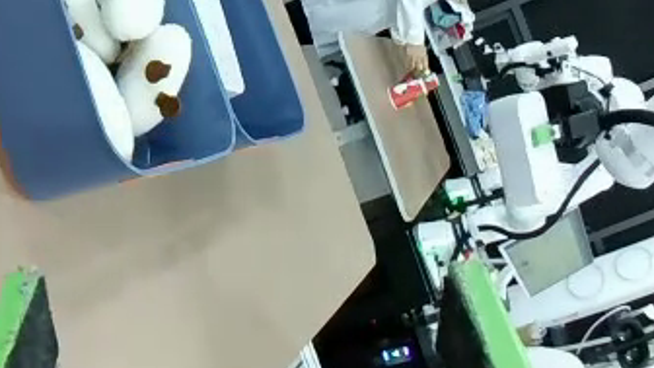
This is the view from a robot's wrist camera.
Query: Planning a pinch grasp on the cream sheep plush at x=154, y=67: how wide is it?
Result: 53 mm
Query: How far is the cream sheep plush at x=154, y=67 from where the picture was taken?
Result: 547 mm
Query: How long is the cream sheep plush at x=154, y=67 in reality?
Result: 90 mm
